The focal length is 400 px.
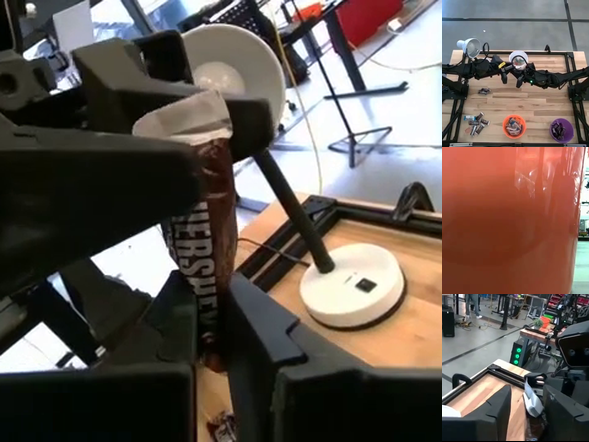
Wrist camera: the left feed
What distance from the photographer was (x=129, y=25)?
3.347 metres

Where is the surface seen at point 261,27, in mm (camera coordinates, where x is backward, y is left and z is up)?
(-2331, -223, 1118)

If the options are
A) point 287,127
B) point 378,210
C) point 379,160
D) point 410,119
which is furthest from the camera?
point 287,127

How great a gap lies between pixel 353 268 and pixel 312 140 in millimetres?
2451

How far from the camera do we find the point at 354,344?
18.81 inches

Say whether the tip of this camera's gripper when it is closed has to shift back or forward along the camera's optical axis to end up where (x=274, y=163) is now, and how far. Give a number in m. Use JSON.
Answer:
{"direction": "forward", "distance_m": 0.373}

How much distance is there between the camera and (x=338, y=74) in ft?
11.998

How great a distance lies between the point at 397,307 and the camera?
1.607 feet

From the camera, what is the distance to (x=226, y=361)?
0.089m

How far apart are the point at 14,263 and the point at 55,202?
1.08 inches

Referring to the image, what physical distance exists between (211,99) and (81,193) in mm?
37

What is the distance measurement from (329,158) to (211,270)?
279.3cm

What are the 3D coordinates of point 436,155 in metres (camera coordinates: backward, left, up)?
(-2.206, -1.116, 0.344)

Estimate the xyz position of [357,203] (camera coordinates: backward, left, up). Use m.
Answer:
(-0.664, -0.216, 0.029)

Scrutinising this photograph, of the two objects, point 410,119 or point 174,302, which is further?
point 410,119

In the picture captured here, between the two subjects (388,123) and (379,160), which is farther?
(388,123)

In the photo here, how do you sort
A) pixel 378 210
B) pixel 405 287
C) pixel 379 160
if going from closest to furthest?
1. pixel 405 287
2. pixel 378 210
3. pixel 379 160

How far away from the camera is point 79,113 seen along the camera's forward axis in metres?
0.146

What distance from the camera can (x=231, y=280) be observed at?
0.097 m

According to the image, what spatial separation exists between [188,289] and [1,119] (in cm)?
6.5

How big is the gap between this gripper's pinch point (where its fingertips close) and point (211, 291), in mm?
20

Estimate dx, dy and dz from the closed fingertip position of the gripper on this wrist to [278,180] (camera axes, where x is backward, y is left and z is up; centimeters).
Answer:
(-38.0, -7.0, 6.8)

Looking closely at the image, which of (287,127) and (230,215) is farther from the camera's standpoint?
(287,127)

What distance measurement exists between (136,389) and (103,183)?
5.9 centimetres

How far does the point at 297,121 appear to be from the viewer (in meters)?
3.505

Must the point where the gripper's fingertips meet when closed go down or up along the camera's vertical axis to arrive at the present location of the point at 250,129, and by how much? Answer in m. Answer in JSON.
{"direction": "up", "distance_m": 0.041}

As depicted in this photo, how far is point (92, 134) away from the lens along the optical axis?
0.088 meters
